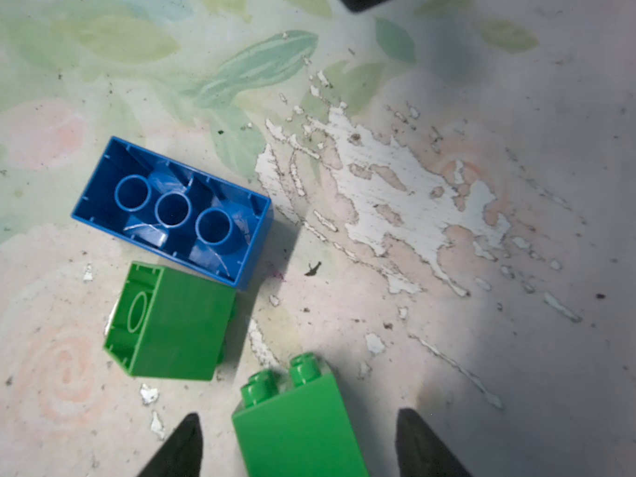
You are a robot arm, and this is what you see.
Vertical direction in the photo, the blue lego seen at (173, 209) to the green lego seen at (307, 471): down.
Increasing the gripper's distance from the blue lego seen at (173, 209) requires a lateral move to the right.
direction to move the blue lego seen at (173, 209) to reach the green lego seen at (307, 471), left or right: right
